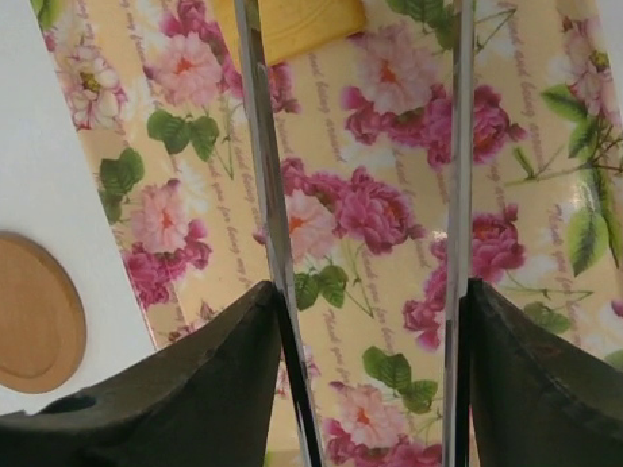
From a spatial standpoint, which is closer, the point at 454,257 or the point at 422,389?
the point at 454,257

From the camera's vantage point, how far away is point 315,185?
0.240 m

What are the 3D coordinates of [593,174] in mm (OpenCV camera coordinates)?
(101, -21, 197)

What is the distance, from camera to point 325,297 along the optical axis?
0.252m

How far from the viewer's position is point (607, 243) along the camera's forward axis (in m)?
0.202

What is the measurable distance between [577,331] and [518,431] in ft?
0.469

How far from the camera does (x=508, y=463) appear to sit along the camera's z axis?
0.313 feet

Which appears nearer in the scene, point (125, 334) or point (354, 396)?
point (354, 396)

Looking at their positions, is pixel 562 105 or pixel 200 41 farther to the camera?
pixel 200 41

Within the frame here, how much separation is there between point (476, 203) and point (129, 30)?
0.540ft

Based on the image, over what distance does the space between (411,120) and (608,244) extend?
86mm

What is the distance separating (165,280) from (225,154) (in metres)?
0.071

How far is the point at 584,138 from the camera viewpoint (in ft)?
0.641

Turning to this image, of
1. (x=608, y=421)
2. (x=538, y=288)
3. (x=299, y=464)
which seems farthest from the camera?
(x=299, y=464)

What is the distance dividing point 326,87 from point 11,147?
17.4 centimetres

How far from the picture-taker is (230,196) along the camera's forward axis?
25.8 centimetres

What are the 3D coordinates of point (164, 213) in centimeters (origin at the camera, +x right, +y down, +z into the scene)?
(-6.6, -0.9, 27.7)

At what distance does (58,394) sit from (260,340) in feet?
0.871

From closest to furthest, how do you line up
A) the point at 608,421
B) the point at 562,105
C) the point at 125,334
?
the point at 608,421 < the point at 562,105 < the point at 125,334

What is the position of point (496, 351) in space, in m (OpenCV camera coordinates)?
(0.034, 0.022, 0.104)

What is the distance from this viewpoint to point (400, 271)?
0.773 feet

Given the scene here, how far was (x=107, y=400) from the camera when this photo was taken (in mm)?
77

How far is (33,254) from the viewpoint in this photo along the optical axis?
0.312 meters
